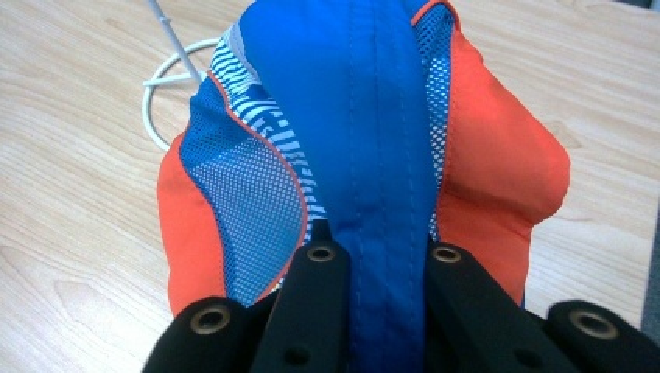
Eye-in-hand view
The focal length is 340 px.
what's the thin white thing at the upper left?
It looks like a white cable or thin tube, partly looped on the surface.
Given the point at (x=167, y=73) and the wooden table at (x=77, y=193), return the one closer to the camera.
the wooden table
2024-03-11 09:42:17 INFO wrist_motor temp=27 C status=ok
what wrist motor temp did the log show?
27 C
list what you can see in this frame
A blue and orange fabric item with mesh panels, a white cable-like loop, black gripper fingers, and a light wood-grain surface.
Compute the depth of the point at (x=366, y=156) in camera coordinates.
around 8.5 centimeters
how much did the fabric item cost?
Can't tell its price from a photo.
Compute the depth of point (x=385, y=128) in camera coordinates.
around 8.7 centimeters
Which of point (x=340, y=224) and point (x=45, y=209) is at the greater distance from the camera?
point (x=45, y=209)
